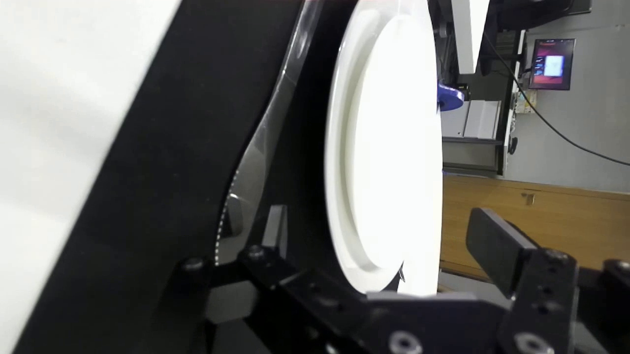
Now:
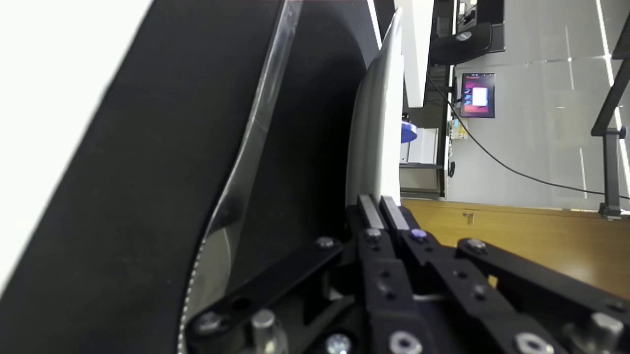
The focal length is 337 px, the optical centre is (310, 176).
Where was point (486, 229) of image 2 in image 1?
[547, 211]
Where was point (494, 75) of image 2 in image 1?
[574, 41]
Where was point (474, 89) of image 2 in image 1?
[548, 57]
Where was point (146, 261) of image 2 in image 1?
[192, 178]
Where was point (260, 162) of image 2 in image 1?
[288, 111]
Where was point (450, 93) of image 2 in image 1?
[518, 62]
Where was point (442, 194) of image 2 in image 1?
[499, 172]
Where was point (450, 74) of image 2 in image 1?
[520, 40]
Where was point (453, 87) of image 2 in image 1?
[522, 55]
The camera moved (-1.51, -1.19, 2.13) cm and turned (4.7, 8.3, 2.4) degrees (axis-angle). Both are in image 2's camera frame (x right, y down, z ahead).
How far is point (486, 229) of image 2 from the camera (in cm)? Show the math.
Same point in image 1: (547, 211)
Lens distortion: small
Corrected for the turn = (547, 211) rotated by (-4.7, -8.3, -2.4) degrees = (484, 227)
Disparity in x = 484 − 486 = -2 px, too small to triangulate
Depth ≈ 346.2 cm
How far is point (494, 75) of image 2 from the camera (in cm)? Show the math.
Same point in image 1: (574, 41)
Lens distortion: small
Corrected for the turn = (574, 41) rotated by (-4.7, -8.3, -2.4) degrees = (492, 74)
Disparity in x = 492 − 494 = -2 px, too small to triangulate
Depth ≈ 387.5 cm
